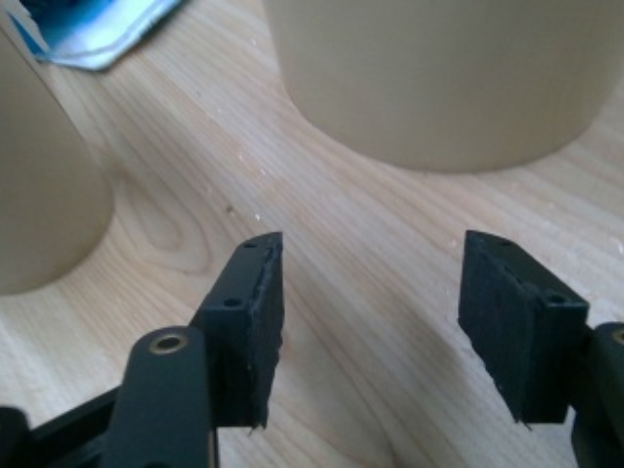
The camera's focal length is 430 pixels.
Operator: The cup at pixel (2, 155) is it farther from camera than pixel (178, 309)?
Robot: no
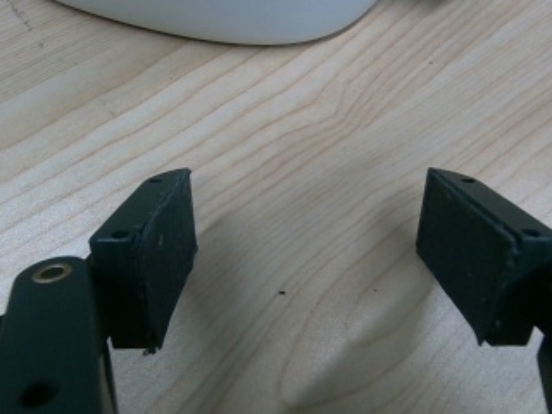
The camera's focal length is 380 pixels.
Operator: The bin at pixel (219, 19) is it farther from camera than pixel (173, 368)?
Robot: yes
